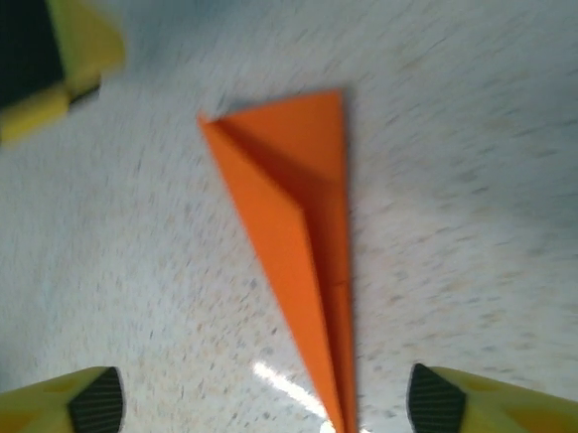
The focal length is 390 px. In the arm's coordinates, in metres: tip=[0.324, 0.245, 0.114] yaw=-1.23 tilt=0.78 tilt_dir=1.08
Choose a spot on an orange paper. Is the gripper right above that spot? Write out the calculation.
Orange paper: at (278, 153)
Where the gripper would land: (393, 331)
Gap right in the image ≈ -0.055 m
Gap up in the image ≈ 0.094 m
Image right, in the arm's axes = (cos(yaw), sin(yaw)) = (cos(-1.23), sin(-1.23)) = (0.334, -0.942)
Image up, in the arm's axes = (-sin(yaw), cos(yaw)) = (0.942, 0.334)
Move = gap right × image right + gap up × image up = -0.055 × (0.334, -0.942) + 0.094 × (0.942, 0.334) = (0.070, 0.083) m
New position = tip + move = (0.324, 0.245) + (0.070, 0.083) = (0.394, 0.328) m
Distance to move = √(0.070² + 0.083²) = 0.109 m
Lined up (within 0.02 m)? 0.109 ≥ 0.02, so no
